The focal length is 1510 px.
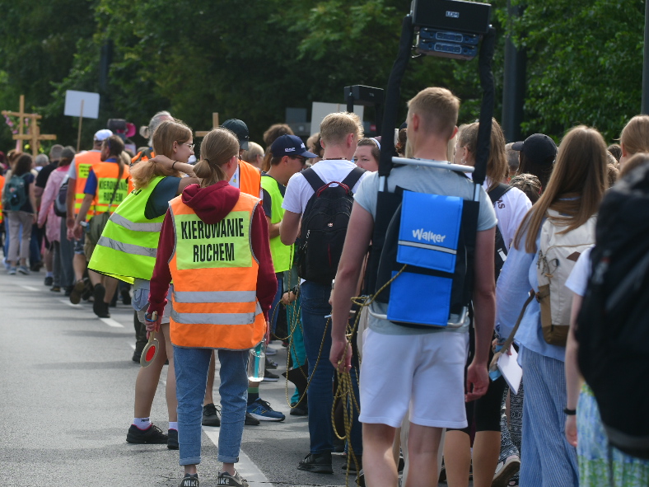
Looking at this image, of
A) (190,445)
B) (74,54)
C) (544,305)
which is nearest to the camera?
(544,305)

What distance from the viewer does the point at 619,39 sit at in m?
15.7

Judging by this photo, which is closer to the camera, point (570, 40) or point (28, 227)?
point (570, 40)

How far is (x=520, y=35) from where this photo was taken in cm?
1817

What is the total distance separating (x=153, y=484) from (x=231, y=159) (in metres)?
1.75

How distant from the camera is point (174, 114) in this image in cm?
3846

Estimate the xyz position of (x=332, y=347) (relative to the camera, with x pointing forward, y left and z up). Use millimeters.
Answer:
(6274, -32, -430)

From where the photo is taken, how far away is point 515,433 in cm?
812

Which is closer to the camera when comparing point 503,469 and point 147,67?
point 503,469

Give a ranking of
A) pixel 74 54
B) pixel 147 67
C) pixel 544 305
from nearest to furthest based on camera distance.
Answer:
pixel 544 305, pixel 147 67, pixel 74 54

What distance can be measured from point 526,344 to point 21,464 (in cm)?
331

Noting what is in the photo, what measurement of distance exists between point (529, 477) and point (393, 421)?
799 mm

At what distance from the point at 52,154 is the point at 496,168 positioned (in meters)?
14.2

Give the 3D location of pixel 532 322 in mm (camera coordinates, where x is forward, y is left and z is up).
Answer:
(6209, -849, -322)

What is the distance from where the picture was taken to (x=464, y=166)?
5.99 metres

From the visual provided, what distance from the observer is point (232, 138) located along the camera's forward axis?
7.95 m

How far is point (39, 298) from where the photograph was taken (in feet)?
64.6

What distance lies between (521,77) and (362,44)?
11.0 metres

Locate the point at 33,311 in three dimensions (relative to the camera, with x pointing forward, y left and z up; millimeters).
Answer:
(17804, 3449, -801)

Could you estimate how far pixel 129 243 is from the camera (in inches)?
371

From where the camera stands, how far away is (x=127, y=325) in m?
16.8

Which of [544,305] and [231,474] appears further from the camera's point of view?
[231,474]

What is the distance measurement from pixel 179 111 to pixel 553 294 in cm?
3233
